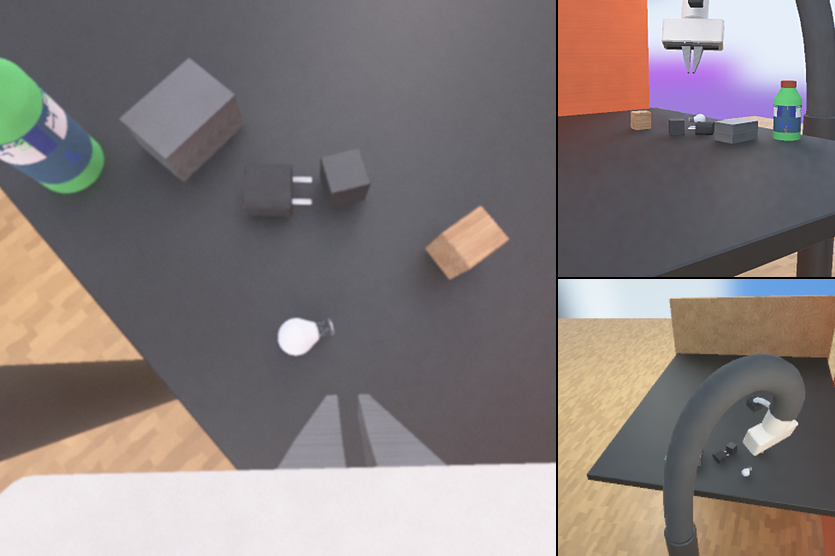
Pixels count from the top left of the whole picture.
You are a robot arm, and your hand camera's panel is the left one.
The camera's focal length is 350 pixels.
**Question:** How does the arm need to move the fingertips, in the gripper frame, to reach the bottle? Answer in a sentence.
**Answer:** In the tool frame, the bottle is offset from the fingertips by 19.6 cm left, 13.3 cm up and 9.9 cm forward.

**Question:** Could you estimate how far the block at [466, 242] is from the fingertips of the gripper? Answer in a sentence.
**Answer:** From the fingertips, the distance to the block at [466, 242] comes to 15.7 cm.

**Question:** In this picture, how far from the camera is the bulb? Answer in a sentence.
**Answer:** From where the picture was taken, the bulb is about 24.4 cm away.

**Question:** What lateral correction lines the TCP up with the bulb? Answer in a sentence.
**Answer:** Lining my fingers up with the bulb takes a sideways move of 2.4 cm left.

